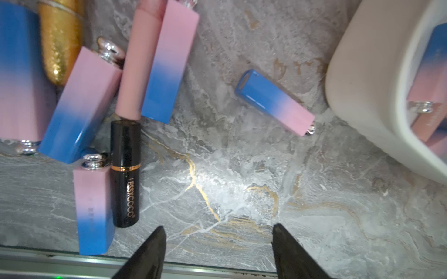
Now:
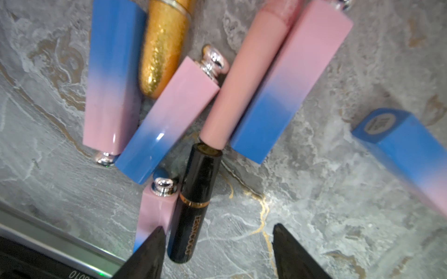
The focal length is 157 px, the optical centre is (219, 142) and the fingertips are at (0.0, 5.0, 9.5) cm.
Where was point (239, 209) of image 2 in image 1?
[171, 171]
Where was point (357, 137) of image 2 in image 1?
[238, 94]
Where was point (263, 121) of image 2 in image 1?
[159, 89]
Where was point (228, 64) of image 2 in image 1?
[123, 51]
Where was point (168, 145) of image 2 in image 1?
[86, 122]
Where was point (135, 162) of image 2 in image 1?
[57, 143]
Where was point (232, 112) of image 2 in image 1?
[135, 87]
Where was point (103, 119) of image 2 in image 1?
[16, 110]
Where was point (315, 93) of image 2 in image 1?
[201, 66]
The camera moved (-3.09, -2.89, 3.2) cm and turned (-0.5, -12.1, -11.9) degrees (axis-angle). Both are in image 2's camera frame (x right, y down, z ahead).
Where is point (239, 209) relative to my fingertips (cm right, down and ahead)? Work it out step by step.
Match in image 1: (171, 171)
Lens distortion: small
With the camera's turn undone = (171, 171) rotated by (0.5, 12.1, 11.9) degrees = (201, 162)
Parallax in y = 162 - 209 = -47 px
Pixels from centre = 162 - 142 = 20 px
Depth = (focal length * move down - pixels from centre * move ahead) / parallax = (157 * (-2.89) - 20 * 3.2) / (-47) = (-453.73 - 64) / (-47) = -517.73 / (-47) = 11.0 cm
Right of the camera ≈ 1.4 cm
Down from the camera ≈ 4.4 cm
From the fingertips = (right, down, depth) - fingertips = (1.4, 4.4, 11.0) - (0.0, 5.0, 9.5) = (1.4, -0.6, 1.5) cm
Would closing now pinch that exact spot? no
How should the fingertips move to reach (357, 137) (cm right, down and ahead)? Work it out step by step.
Match in image 1: (238, 94)
Lens distortion: small
With the camera's turn undone = (238, 94) rotated by (0.5, 12.1, 11.9) degrees = (283, 99)
Parallax in x = 283 - 357 = -74 px
Pixels from centre = 283 - 219 = 64 px
Depth = (focal length * move right - pixels from centre * move ahead) / parallax = (157 * (-3.09) - 64 * 3.2) / (-74) = (-485.13 - 204.8) / (-74) = -689.93 / (-74) = 9.3 cm
Right of the camera = (x - centre x) * depth / focal length = (357 - 219) * 9.3 / 157 = 8.2 cm
Down from the camera = (y - centre y) * depth / focal length = (137 - 142) * 9.3 / 157 = -0.3 cm
From the fingertips = (right, down, depth) - fingertips = (8.2, -0.3, 9.3) - (0.0, 5.0, 9.5) = (8.2, -5.3, -0.2) cm
Would closing now pinch that exact spot? no
